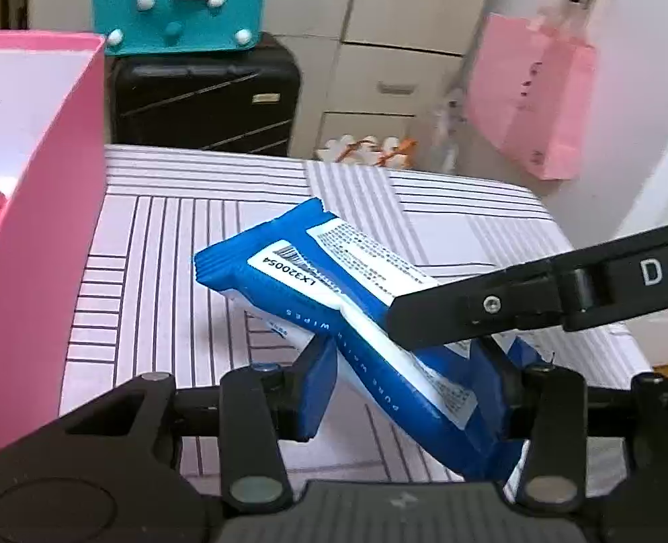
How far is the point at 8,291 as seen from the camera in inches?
5.58

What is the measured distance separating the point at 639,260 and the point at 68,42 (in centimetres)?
29.1

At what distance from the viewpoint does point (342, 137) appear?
48.35 inches

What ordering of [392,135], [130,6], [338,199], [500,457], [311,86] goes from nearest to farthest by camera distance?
[500,457] → [338,199] → [130,6] → [311,86] → [392,135]

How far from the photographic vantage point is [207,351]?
0.246 metres

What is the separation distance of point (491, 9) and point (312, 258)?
1136 millimetres

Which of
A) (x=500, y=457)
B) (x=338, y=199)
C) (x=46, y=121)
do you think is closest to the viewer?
(x=500, y=457)

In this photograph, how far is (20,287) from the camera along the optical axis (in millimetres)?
154

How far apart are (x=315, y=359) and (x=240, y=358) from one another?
0.129 m

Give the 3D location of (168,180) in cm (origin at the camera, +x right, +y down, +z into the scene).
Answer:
(-11.7, -6.1, 33.4)

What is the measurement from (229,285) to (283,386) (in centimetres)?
7.8

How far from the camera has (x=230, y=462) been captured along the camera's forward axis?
72 mm

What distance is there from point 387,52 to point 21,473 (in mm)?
1170

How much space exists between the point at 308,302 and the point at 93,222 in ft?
0.605

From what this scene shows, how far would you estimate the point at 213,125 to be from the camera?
845mm

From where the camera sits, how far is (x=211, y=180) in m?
0.345

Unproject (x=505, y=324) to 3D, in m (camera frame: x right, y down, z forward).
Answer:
(0.045, 0.015, 0.127)

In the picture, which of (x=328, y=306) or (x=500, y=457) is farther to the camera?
(x=328, y=306)

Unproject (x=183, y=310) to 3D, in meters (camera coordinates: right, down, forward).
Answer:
(-0.081, 0.022, 0.260)

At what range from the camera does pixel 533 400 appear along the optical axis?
97 millimetres

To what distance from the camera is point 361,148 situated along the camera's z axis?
123.5 cm

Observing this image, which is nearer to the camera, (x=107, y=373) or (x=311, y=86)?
(x=107, y=373)
